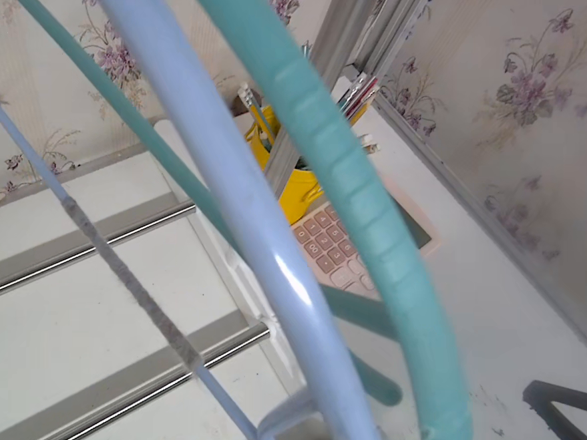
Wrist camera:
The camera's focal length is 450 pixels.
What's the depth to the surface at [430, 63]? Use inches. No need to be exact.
30

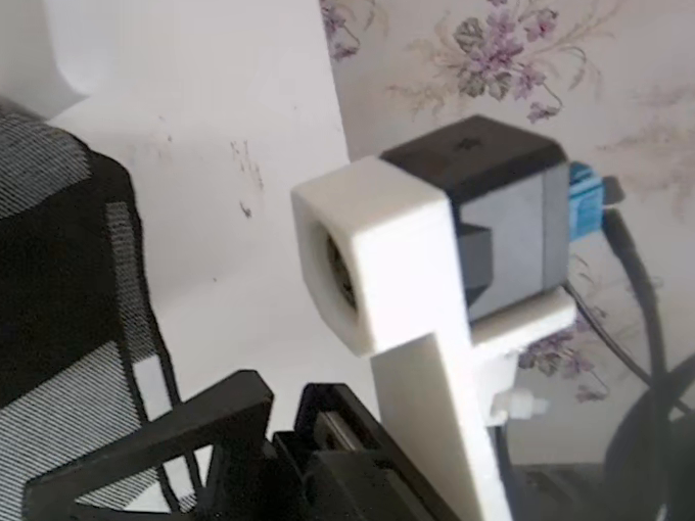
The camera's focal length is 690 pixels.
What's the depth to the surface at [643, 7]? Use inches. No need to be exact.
24

